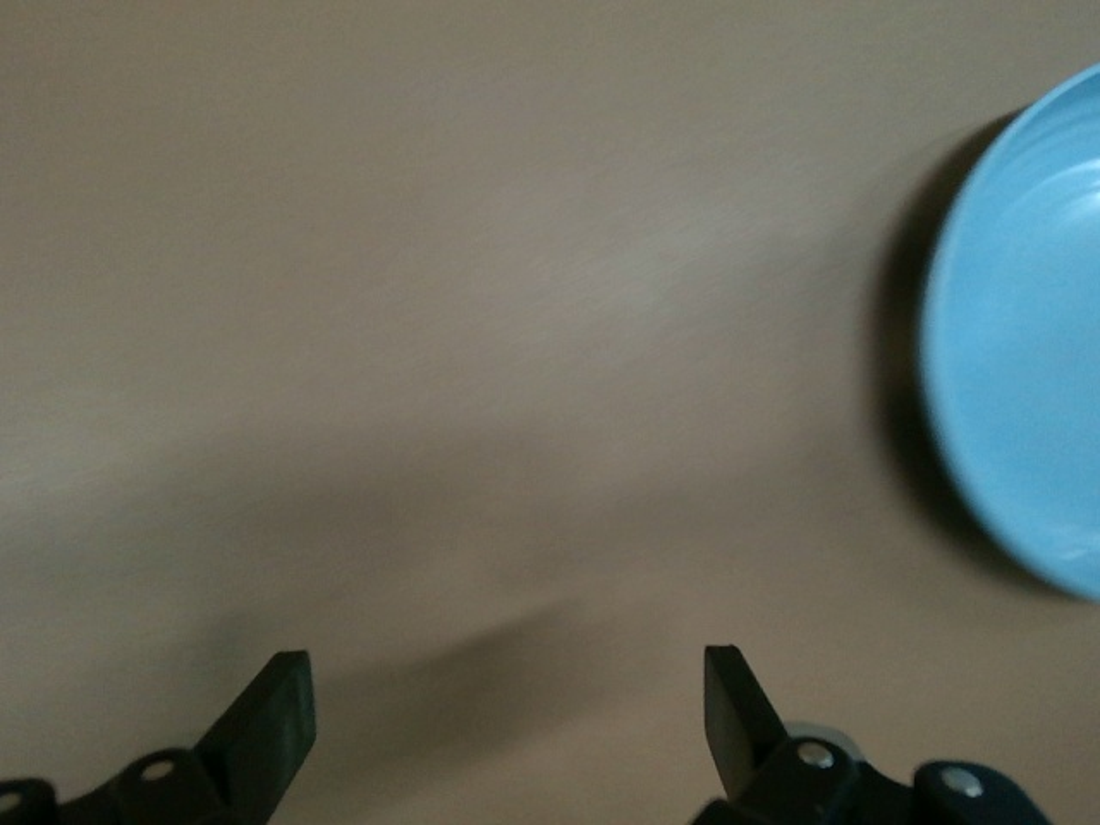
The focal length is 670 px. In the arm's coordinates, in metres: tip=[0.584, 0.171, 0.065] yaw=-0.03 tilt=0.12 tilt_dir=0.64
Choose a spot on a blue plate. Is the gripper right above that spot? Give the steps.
Blue plate: at (1009, 322)
Where the gripper would land: (501, 578)
Error right in the image ≈ 0.190 m
Error up in the image ≈ 0.089 m
Image right, in the arm's axes = (cos(yaw), sin(yaw)) = (cos(-0.03), sin(-0.03)) = (1.000, -0.030)
Image up, in the arm's axes = (-sin(yaw), cos(yaw)) = (0.030, 1.000)
Move = error right × image right + error up × image up = 0.190 × (1.000, -0.030) + 0.089 × (0.030, 1.000) = (0.193, 0.083) m
Goal = tip + move = (0.584, 0.171) + (0.193, 0.083) = (0.777, 0.254) m
Length of the move = √(0.193² + 0.083²) = 0.210 m
Lined up (within 0.02 m)? 0.210 ≥ 0.02, so no
